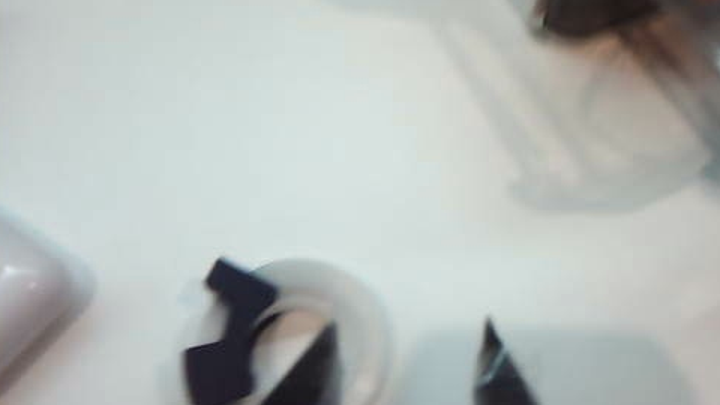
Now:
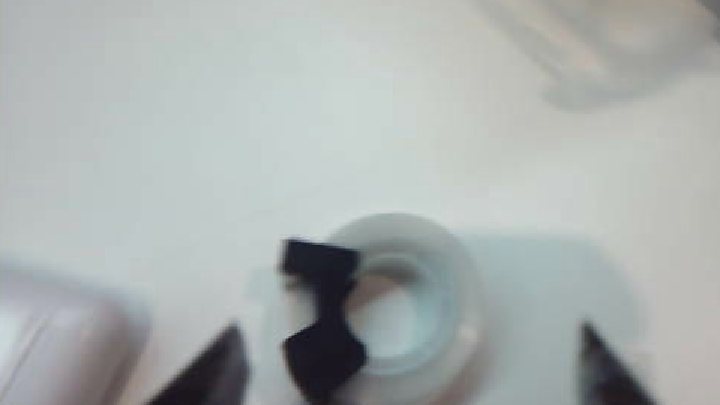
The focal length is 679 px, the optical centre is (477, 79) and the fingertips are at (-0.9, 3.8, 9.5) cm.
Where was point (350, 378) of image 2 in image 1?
[230, 402]
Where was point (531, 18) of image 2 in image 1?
[518, 111]
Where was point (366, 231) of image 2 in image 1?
[292, 272]
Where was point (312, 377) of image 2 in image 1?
[201, 390]
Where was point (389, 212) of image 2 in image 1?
[320, 260]
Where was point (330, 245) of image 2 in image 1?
[253, 274]
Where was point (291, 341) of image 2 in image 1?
[191, 351]
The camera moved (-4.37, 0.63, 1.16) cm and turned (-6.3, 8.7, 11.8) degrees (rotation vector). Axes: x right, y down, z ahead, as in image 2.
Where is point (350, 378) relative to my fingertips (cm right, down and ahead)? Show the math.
Match in image 1: (230, 402)
Lens distortion: small
Without the rotation = (230, 402) rotated by (6.3, -8.7, -11.8) degrees = (189, 385)
Shift in x = 189 − 350 = -161 px
Pixels from centre = 189 − 477 = -288 px
Depth = (focal length × move right − pixels from centre × move ahead) / shift = (679 × (-4.37) − (-288) × 1.16) / (-161) = (-2967.23 − (-334.08)) / (-161) = -2633.15 / (-161) = 16.4 cm
Right of the camera = (x − centre x) × depth / focal length = (350 − 477) × 16.4 / 679 = -3.1 cm
Down from the camera = (y − centre y) × depth / focal length = (378 − 79) × 16.4 / 679 = 7.2 cm
Offset = (right, down, depth) − fingertips = (-3.1, 7.2, 16.4) − (-0.9, 3.8, 9.5) = (-2.2, 3.4, 6.9) cm
Between the fingers? no
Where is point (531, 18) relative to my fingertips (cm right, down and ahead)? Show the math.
Match in image 1: (518, 111)
Lens distortion: small
Without the rotation = (518, 111) rotated by (6.3, -8.7, -11.8) degrees = (413, 38)
Shift in x = 413 − 531 = -118 px
Pixels from centre = 413 − 477 = -64 px
Depth = (focal length × move right − pixels from centre × move ahead) / shift = (679 × (-4.37) − (-64) × 1.16) / (-118) = (-2967.23 − (-74.24)) / (-118) = -2892.99 / (-118) = 24.5 cm
Right of the camera = (x − centre x) × depth / focal length = (531 − 477) × 24.5 / 679 = 1.9 cm
Down from the camera = (y − centre y) × depth / focal length = (18 − 79) × 24.5 / 679 = -2.2 cm
Offset = (right, down, depth) − fingertips = (1.9, -2.2, 24.5) − (-0.9, 3.8, 9.5) = (2.8, -6.0, 15.0) cm
Between the fingers? no
